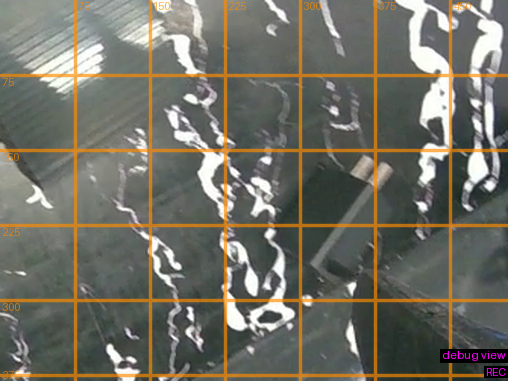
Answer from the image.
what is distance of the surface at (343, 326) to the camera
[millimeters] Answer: 398 mm.
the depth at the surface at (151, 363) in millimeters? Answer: 324 mm.
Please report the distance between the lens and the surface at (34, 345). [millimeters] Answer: 282 mm.
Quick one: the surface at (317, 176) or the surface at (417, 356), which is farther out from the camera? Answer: The surface at (317, 176).
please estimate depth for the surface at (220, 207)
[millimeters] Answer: 317 mm.
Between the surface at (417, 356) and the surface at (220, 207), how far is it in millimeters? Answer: 207 mm.
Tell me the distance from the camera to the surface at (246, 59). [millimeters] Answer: 299 mm.
